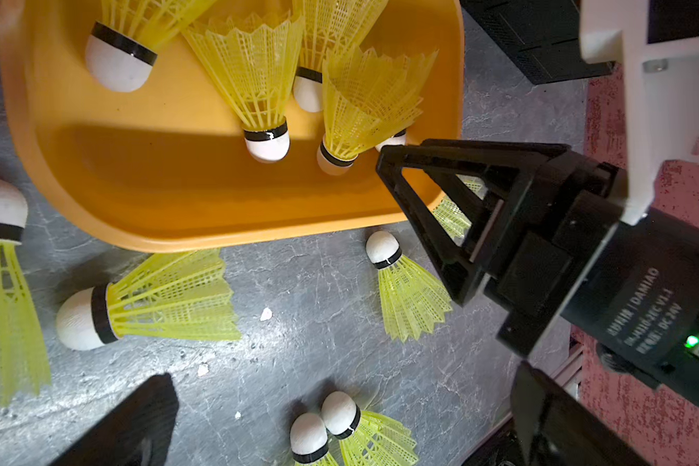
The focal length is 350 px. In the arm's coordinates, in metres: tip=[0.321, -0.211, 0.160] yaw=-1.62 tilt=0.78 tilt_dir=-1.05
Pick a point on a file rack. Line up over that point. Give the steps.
File rack: at (516, 2)
Going straight down, the gripper lands at: (220, 293)
Gap right in the picture: about 0.291 m
Gap up in the picture: about 0.198 m
Picture right, in the arm's axes = (cos(yaw), sin(yaw)) = (cos(-1.62), sin(-1.62)) = (-0.049, -0.999)
Picture up, in the arm's axes = (-sin(yaw), cos(yaw)) = (0.999, -0.049)
Move = gap right * picture right + gap up * picture up = 0.291 * (-0.049, -0.999) + 0.198 * (0.999, -0.049) = (0.184, -0.300) m
Goal = tip + move = (0.321, -0.211) + (0.184, -0.300) = (0.505, -0.511) m
Length of the move = sqrt(0.184^2 + (-0.300)^2) = 0.352 m
Lined up already (within 0.02 m)? 0.352 >= 0.02, so no
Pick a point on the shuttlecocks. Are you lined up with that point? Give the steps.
Shuttlecocks: at (151, 297)
Going straight down, the gripper lands at: (220, 293)
Gap right in the picture: about -0.025 m
Gap up in the picture: about -0.001 m
Picture right, in the arm's axes = (cos(yaw), sin(yaw)) = (cos(-1.62), sin(-1.62)) = (-0.049, -0.999)
Picture up, in the arm's axes = (-sin(yaw), cos(yaw)) = (0.999, -0.049)
Move = gap right * picture right + gap up * picture up = -0.025 * (-0.049, -0.999) + (-0.001) * (0.999, -0.049) = (0.000, 0.025) m
Goal = tip + move = (0.321, -0.211) + (0.000, 0.025) = (0.321, -0.186) m
Length of the move = sqrt(0.000^2 + 0.025^2) = 0.025 m
Lined up (within 0.02 m)? 0.025 >= 0.02, so no
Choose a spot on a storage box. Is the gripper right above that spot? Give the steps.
Storage box: at (26, 106)
Going straight down, the gripper lands at: (220, 293)
Gap right in the picture: about -0.064 m
Gap up in the picture: about 0.074 m
Picture right, in the arm's axes = (cos(yaw), sin(yaw)) = (cos(-1.62), sin(-1.62)) = (-0.049, -0.999)
Picture up, in the arm's axes = (-sin(yaw), cos(yaw)) = (0.999, -0.049)
Move = gap right * picture right + gap up * picture up = -0.064 * (-0.049, -0.999) + 0.074 * (0.999, -0.049) = (0.077, 0.060) m
Goal = tip + move = (0.321, -0.211) + (0.077, 0.060) = (0.398, -0.151) m
Length of the move = sqrt(0.077^2 + 0.060^2) = 0.098 m
Lined up (within 0.02 m)? 0.098 >= 0.02, so no
